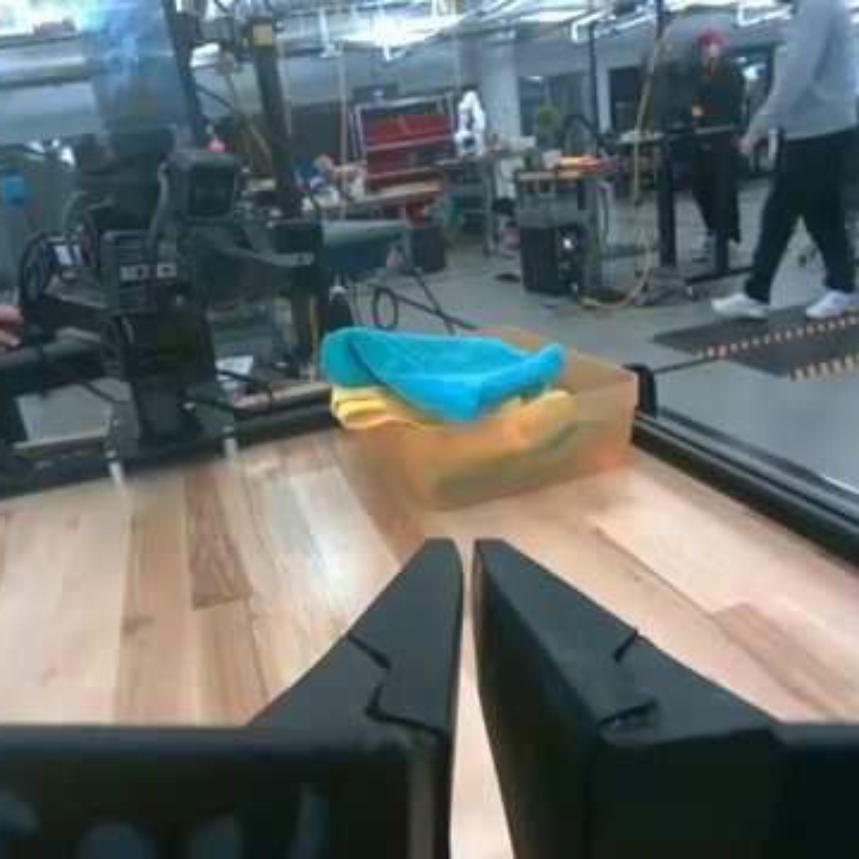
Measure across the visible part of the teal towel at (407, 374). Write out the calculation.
Real size: about 17.1 cm
Opposite edges: (323, 367), (547, 386)
Size in the image = sqrt((547 - 323)^2 + (386 - 367)^2) = 225 px
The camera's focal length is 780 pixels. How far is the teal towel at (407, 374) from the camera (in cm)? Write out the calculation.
Distance from the camera = focal length * real size / size in the image = 780 * 17.1 / 225 = 59.3 cm
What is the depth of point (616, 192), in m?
4.732
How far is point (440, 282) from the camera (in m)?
5.013
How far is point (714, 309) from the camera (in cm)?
433.3
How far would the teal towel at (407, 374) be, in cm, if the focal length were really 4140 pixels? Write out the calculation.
Distance from the camera = focal length * real size / size in the image = 4140 * 17.1 / 225 = 314.6 cm
